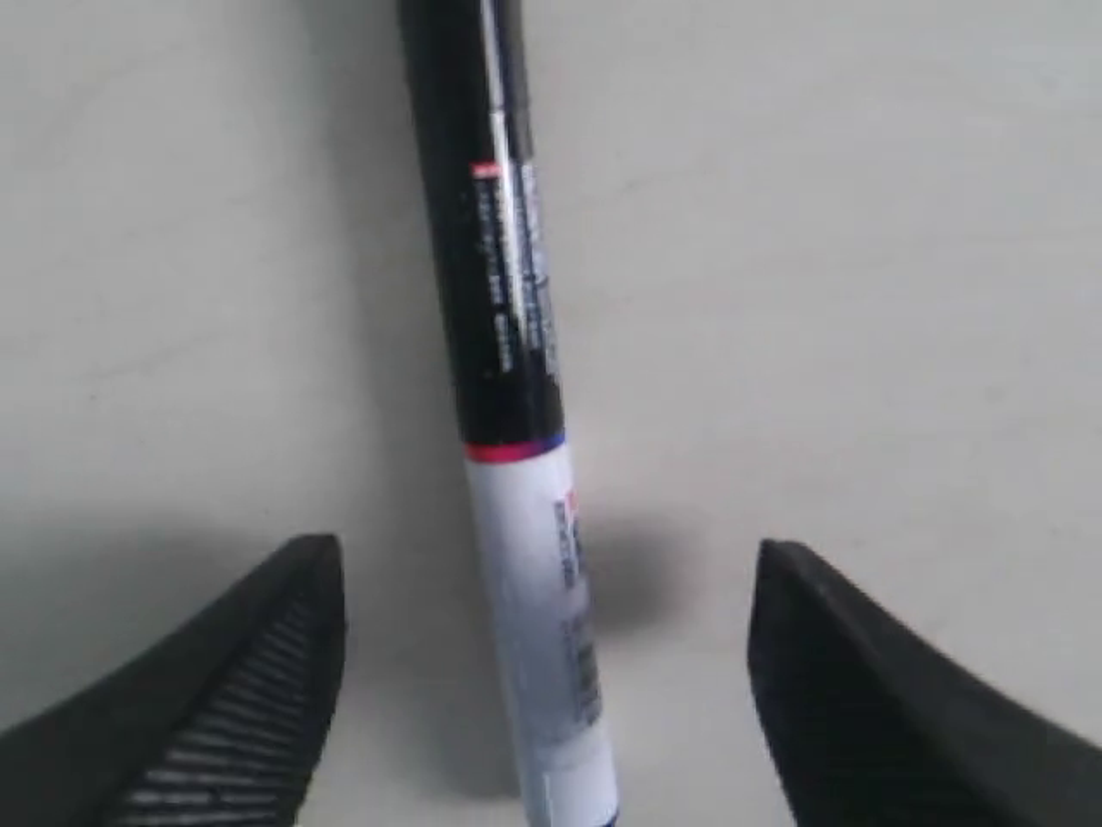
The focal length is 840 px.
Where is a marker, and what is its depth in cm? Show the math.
Pixel: (517, 431)
Edge pixels: (458, 419), (562, 406)
Size in pixels = sqrt((562 - 458)^2 + (419 - 406)^2) = 105 px
True size: about 1.4 cm
Distance from the camera = focal length * true size / size in pixels = 840 * 1.4 / 105 = 11.2 cm
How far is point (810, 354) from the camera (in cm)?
12.5
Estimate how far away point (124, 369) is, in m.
0.128
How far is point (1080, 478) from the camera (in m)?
0.129
